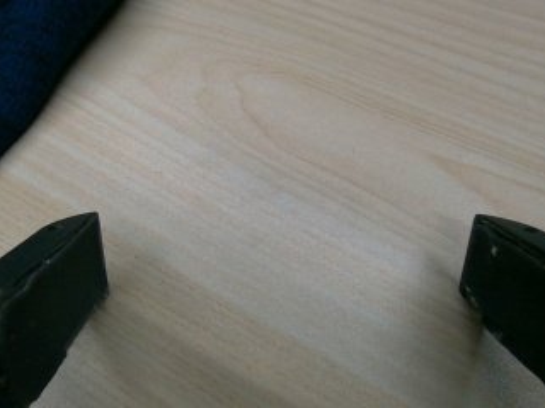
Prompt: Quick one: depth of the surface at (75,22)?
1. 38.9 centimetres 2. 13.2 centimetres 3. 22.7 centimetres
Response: 2

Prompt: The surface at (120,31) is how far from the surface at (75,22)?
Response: 1.7 centimetres.

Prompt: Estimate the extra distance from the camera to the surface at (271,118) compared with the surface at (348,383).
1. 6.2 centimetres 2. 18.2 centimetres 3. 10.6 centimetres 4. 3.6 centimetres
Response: 4

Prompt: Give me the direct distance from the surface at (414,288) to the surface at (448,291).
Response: 0.9 centimetres.

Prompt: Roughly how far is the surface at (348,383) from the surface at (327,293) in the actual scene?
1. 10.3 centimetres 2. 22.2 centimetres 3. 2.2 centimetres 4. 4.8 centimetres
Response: 3

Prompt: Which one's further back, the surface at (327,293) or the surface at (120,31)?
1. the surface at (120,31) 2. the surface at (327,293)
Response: 1

